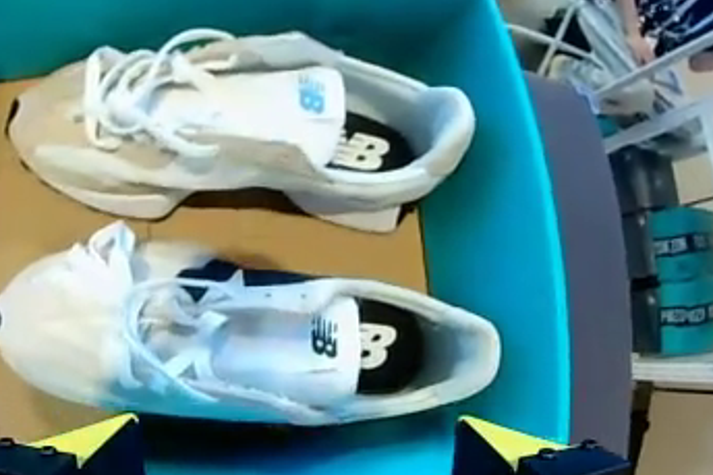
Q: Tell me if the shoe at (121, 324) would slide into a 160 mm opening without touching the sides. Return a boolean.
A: true
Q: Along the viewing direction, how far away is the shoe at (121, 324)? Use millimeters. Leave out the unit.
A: 196
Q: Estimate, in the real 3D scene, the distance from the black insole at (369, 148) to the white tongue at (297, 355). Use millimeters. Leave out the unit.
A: 163
